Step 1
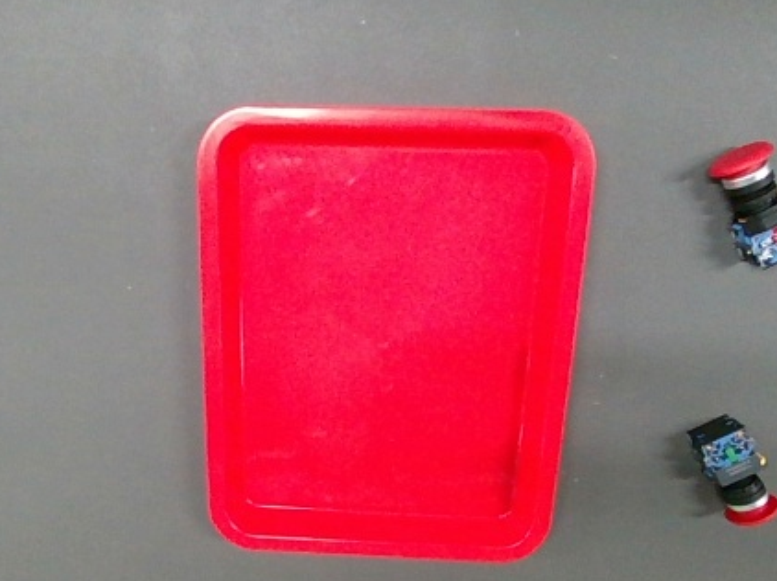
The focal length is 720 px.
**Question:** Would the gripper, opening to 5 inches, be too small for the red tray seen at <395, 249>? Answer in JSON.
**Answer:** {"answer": true}

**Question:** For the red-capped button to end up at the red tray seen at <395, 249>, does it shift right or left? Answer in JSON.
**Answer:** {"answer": "left"}

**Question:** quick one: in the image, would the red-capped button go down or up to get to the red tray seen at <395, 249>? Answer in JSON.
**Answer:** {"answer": "down"}

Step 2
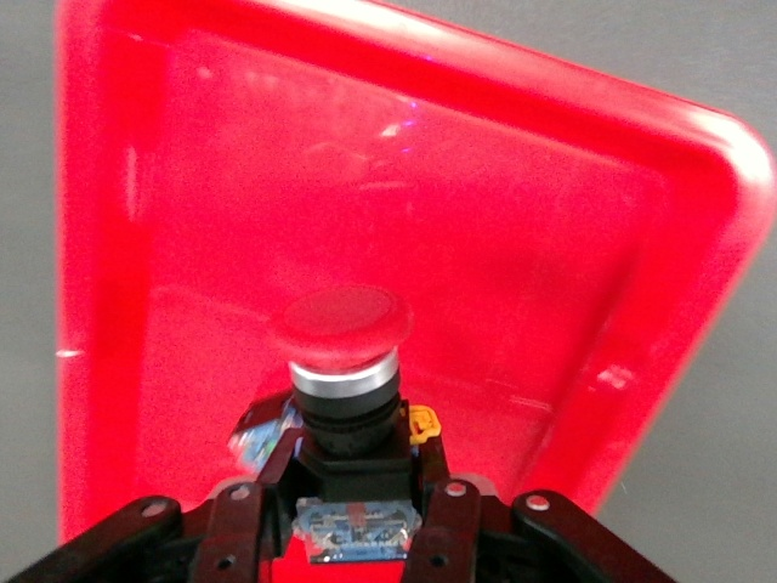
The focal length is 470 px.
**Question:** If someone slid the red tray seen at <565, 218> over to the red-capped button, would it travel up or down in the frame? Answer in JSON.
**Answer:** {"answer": "down"}

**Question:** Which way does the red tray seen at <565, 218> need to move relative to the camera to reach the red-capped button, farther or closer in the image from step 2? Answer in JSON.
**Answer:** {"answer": "closer"}

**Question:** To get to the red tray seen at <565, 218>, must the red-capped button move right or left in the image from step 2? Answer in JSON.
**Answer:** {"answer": "right"}

